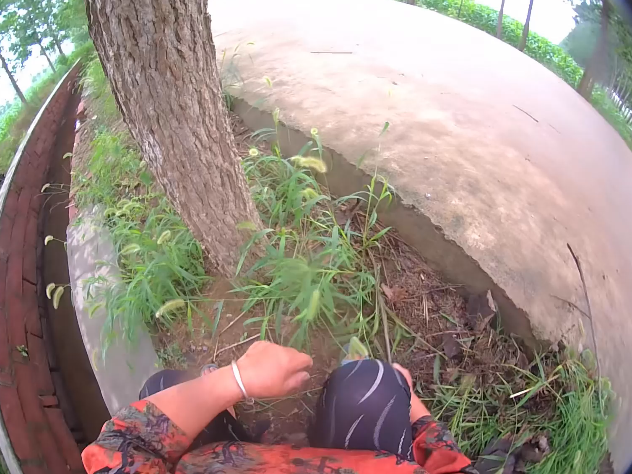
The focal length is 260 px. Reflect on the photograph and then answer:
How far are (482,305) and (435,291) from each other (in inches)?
6.04

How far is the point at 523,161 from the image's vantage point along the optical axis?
888mm

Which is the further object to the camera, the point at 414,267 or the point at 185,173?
the point at 414,267

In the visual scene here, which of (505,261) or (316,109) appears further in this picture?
(316,109)

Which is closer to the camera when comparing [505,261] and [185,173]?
[185,173]

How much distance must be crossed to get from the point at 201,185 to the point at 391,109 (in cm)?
92.8

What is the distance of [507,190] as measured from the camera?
0.757 m

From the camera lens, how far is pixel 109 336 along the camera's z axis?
0.522m

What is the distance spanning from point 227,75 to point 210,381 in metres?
1.280

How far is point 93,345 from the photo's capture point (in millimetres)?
664

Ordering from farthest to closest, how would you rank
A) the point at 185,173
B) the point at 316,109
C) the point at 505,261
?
the point at 316,109 → the point at 505,261 → the point at 185,173

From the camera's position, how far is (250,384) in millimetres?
292

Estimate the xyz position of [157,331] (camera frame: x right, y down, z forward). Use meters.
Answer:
(-0.549, 0.328, 0.735)

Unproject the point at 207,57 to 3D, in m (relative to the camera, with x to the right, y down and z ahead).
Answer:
(-0.138, -0.239, 0.257)

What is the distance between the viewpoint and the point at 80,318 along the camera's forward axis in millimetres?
707

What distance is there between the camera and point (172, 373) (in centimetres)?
32.6

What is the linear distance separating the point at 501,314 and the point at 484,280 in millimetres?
118

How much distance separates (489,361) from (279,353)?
58.5 cm

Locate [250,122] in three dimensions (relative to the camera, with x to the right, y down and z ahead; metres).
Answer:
(-0.297, -0.529, 1.085)

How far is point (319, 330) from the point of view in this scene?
70.3 centimetres

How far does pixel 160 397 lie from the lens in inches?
9.76

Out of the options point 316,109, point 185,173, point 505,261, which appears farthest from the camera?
point 316,109

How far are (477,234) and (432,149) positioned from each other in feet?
1.210
